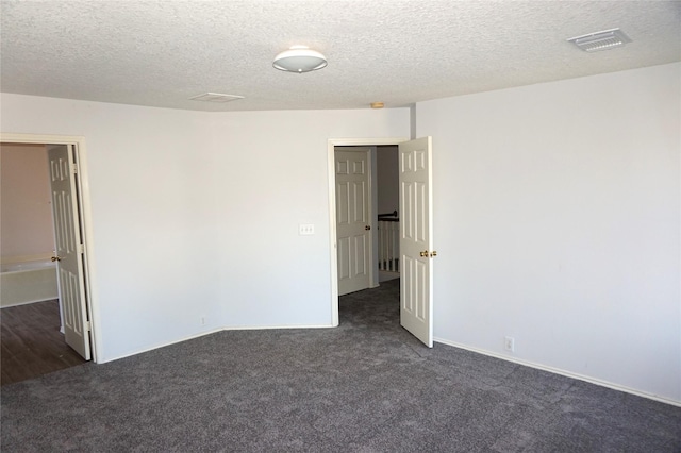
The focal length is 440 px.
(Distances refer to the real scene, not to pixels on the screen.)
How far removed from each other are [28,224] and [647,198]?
8.35 m

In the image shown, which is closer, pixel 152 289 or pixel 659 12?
pixel 659 12

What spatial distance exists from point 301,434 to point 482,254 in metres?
2.25

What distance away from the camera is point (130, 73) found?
117 inches

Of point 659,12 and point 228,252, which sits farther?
point 228,252

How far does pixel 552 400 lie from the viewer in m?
3.23

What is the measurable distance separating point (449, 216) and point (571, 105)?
1410 mm

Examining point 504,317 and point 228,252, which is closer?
point 504,317

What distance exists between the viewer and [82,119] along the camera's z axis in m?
3.90

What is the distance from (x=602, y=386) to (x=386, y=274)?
13.8ft

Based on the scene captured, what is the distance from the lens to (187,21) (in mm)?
2033

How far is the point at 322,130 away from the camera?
479 centimetres

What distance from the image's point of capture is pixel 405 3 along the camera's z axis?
74.4 inches

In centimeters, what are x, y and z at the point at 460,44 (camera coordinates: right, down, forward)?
(67, -102, 247)

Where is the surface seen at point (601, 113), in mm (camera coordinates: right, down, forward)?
(1949, -845, 3289)

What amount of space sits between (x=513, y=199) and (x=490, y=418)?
180 cm

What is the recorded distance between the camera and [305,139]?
15.8ft

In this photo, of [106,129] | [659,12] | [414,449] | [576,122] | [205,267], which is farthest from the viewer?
[205,267]

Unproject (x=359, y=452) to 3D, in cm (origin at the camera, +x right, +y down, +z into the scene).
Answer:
(11, 137, 266)

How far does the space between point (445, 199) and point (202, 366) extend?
2766mm

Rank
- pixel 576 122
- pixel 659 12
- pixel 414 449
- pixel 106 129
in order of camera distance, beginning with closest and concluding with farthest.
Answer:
pixel 659 12 < pixel 414 449 < pixel 576 122 < pixel 106 129

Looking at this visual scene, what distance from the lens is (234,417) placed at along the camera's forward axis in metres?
3.12

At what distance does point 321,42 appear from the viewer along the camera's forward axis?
2371mm
